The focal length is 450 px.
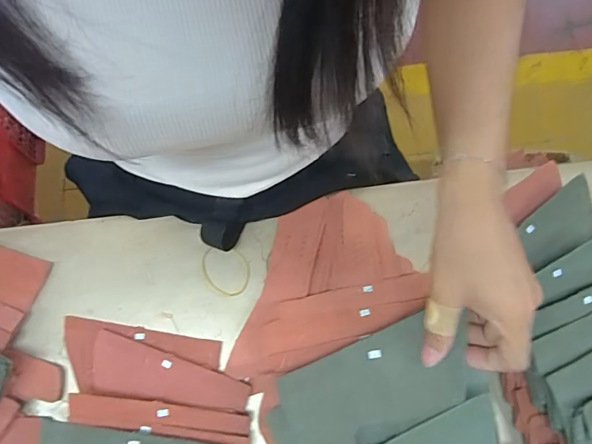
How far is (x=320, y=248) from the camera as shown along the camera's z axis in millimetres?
434

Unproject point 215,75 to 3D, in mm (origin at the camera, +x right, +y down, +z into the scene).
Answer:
(-40, -74, 227)

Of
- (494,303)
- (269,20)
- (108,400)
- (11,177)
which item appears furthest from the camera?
(11,177)

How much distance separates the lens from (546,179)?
0.485m

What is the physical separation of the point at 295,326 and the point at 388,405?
0.096 m

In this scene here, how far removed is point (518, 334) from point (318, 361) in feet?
0.492

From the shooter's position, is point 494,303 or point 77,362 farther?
point 77,362

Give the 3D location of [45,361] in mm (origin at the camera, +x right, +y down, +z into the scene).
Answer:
(-223, 124, 403)

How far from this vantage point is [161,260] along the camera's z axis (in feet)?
1.441

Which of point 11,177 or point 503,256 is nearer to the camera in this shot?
point 503,256

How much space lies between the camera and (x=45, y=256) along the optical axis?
43.6 centimetres

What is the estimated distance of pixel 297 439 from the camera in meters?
0.334

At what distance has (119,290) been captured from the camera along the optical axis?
1.419 ft

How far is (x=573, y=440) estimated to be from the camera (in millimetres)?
352

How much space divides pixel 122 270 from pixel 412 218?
0.293m

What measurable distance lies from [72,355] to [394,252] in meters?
0.312

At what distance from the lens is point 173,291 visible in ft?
1.411

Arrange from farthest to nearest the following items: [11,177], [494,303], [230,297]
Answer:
[11,177], [230,297], [494,303]

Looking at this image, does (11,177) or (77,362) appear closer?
(77,362)

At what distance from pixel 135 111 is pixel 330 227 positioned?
251 mm

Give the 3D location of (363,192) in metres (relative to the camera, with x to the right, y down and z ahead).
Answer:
(0.068, -0.030, 0.459)

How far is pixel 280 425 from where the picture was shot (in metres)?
0.349

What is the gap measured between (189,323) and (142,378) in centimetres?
6.1
